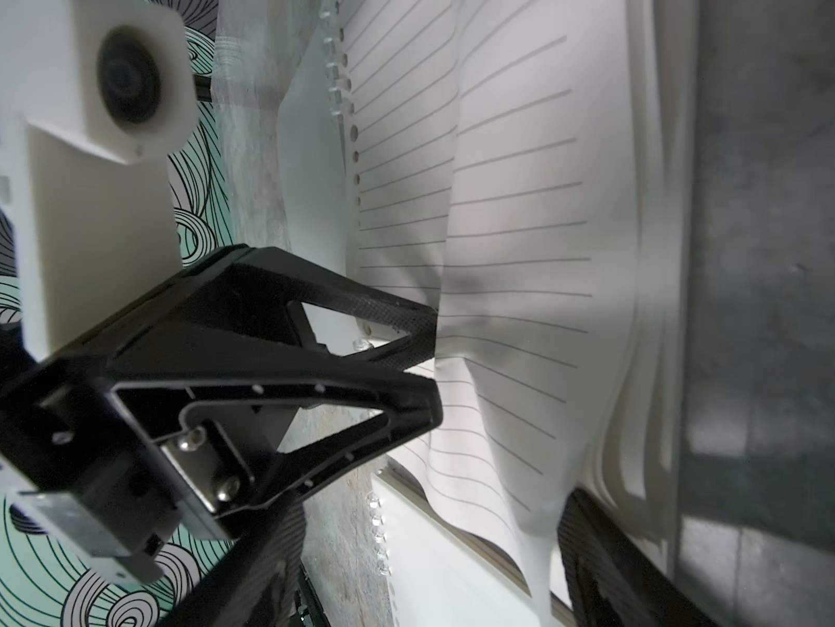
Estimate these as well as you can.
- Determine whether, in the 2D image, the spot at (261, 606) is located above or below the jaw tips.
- Below
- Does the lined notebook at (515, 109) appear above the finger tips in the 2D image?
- Yes
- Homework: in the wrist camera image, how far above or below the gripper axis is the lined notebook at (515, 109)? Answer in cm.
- 9.0 cm up
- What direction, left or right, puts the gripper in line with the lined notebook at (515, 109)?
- Right
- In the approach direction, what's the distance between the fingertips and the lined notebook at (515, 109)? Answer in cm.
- 4.0 cm
